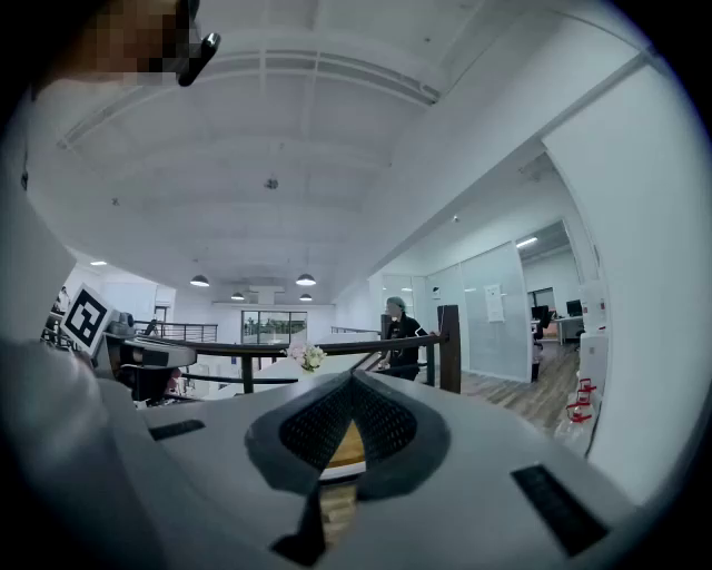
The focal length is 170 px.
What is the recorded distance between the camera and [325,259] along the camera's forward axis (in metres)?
5.577

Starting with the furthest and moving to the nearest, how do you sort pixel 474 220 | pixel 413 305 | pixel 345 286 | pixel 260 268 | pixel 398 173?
pixel 260 268
pixel 345 286
pixel 413 305
pixel 474 220
pixel 398 173

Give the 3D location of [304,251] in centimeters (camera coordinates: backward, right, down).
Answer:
(-489.4, -152.5, -108.9)

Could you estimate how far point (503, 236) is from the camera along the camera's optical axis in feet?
7.526

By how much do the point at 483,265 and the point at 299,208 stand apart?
3.866 metres

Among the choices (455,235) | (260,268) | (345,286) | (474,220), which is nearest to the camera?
(474,220)

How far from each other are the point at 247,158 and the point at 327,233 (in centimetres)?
251.8

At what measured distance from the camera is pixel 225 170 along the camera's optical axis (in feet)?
6.763

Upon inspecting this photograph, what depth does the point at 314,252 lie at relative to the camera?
500.4 cm

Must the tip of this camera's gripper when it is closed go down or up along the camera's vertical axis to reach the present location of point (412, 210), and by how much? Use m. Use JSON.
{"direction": "up", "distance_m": 0.955}

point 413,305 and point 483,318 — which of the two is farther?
point 413,305

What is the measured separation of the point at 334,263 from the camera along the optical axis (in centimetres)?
583.0

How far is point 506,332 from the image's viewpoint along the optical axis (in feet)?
7.391

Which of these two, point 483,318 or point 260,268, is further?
point 260,268

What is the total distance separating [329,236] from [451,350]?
389.7cm

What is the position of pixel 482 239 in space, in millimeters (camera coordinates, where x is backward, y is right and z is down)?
(-2699, 2417, -900)

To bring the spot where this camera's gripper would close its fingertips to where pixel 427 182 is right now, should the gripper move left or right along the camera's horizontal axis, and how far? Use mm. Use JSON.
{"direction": "right", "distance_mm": 779}

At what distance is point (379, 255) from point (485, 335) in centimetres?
249.6

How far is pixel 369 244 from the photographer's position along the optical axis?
10.201 feet

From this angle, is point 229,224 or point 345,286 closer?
point 229,224

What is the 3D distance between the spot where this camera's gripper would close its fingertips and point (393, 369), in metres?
1.252

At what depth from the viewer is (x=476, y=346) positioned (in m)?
2.806

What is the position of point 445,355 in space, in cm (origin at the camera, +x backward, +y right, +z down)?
(-137.9, 83.1, 62.8)

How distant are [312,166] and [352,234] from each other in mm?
2082

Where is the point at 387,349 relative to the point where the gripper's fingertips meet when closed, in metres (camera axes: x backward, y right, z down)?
(-1.089, 0.249, 0.405)

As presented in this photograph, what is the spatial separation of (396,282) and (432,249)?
1239mm

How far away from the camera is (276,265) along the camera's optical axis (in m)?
5.549
